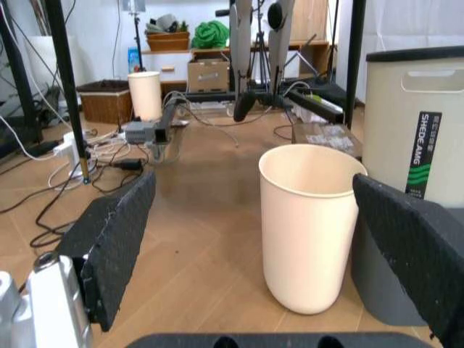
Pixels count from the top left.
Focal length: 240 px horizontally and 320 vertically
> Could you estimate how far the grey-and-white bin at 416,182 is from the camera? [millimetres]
416
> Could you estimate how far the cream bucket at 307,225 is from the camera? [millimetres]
451
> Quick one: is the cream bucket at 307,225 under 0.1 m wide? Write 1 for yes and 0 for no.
0
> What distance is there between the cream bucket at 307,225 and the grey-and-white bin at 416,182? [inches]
7.8
